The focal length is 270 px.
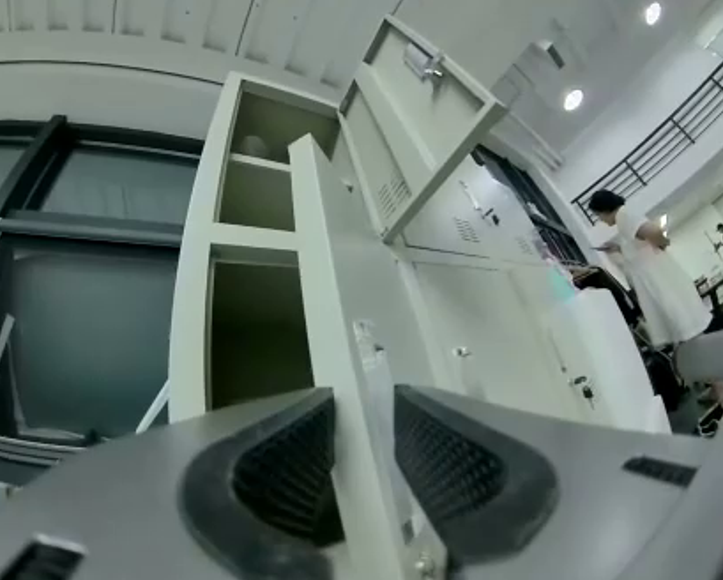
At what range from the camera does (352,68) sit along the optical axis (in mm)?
1293

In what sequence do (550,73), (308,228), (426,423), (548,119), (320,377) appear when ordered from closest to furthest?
(426,423) → (320,377) → (308,228) → (550,73) → (548,119)

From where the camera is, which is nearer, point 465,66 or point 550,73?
point 465,66

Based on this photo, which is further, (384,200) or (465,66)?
(465,66)

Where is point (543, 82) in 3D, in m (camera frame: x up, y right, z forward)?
(3.713, 3.349, 3.430)

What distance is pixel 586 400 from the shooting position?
1.607 feet

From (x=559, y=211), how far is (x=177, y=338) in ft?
20.443

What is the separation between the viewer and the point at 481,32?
3.484 feet

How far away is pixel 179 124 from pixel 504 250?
159.1cm

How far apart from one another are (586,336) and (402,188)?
703 mm

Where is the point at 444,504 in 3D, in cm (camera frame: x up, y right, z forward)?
(-8.2, 3.1, 8.6)

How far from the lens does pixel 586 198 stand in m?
4.695

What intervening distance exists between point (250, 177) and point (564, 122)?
6873 mm

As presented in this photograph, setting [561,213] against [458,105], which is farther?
[561,213]

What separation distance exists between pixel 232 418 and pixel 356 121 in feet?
1.969

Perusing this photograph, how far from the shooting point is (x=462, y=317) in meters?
0.412

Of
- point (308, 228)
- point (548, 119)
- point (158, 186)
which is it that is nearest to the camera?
point (308, 228)

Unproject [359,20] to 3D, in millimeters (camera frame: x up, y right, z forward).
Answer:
(1457, -15, 1034)

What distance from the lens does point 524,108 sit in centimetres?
394.8

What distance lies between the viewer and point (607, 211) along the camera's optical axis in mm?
1335

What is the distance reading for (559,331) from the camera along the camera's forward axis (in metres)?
0.565

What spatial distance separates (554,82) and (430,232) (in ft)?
19.116

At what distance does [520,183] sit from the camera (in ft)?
14.625
